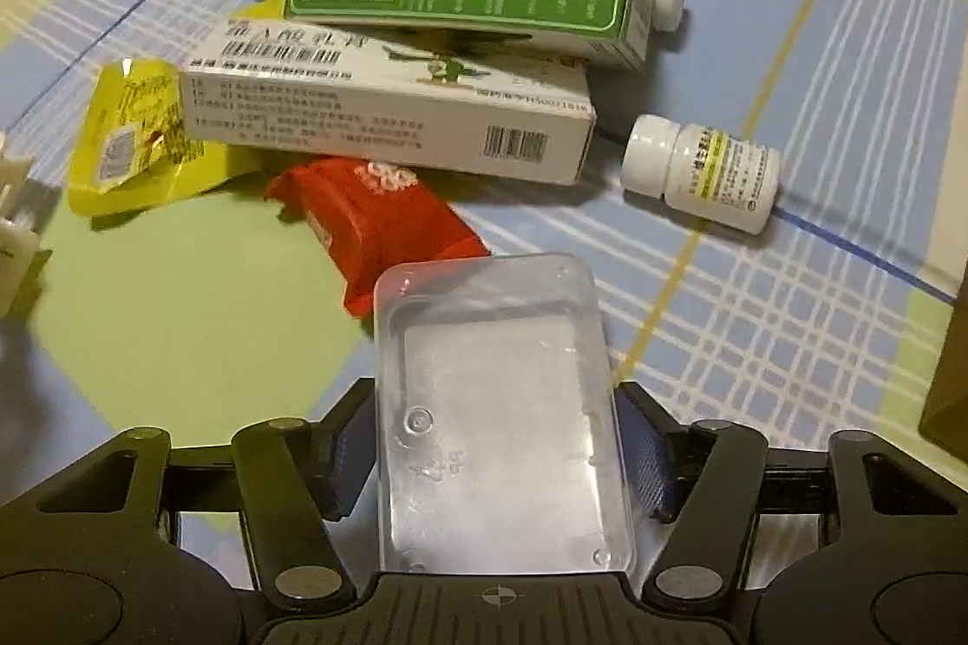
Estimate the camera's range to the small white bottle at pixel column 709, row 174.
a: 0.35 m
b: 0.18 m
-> b
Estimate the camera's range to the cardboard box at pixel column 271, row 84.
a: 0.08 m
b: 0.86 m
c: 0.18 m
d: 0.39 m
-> c
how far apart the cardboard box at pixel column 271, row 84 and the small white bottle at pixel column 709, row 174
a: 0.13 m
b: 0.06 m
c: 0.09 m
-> a
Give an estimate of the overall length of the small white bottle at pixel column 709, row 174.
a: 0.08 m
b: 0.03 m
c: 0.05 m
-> c
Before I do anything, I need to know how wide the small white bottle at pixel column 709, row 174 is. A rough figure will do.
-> 0.03 m
